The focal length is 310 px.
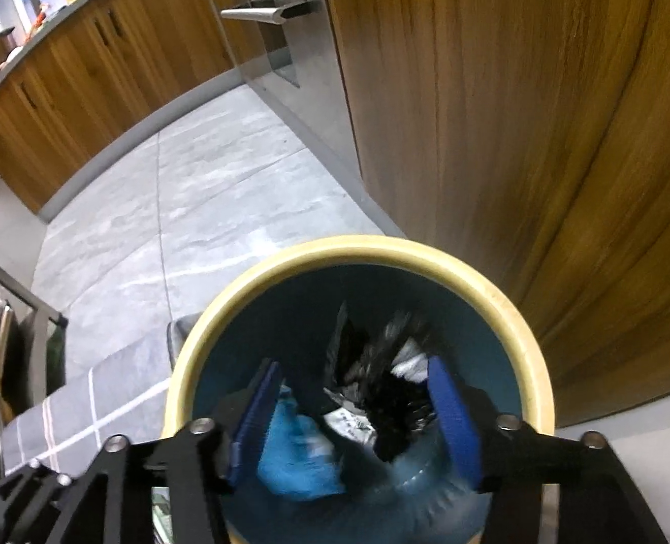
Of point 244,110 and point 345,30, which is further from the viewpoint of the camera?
point 244,110

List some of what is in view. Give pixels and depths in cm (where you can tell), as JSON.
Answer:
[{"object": "black bag", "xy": [386, 382]}, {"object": "wrapper", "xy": [294, 458], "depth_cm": 21.1}]

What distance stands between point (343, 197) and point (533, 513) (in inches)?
25.00

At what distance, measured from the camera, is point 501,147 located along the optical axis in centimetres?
17.4

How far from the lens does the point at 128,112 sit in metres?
0.992

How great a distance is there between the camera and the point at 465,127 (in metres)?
0.198

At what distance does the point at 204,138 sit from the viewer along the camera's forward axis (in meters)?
0.955

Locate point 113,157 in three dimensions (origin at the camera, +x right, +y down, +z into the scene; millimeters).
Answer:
(-1021, -530, 1093)

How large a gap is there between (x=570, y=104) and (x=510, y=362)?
0.520 ft

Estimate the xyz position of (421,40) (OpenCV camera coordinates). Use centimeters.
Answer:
(6.0, -17.3, 17.9)

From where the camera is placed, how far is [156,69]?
929 mm

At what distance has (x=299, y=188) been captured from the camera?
2.249 ft

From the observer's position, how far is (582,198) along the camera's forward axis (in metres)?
0.130

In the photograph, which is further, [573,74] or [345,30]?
[345,30]

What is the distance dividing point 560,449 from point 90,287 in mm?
1000

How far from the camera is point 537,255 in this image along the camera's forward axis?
19.2cm

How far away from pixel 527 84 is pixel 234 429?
0.202 meters

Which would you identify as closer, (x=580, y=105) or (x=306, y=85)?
(x=580, y=105)
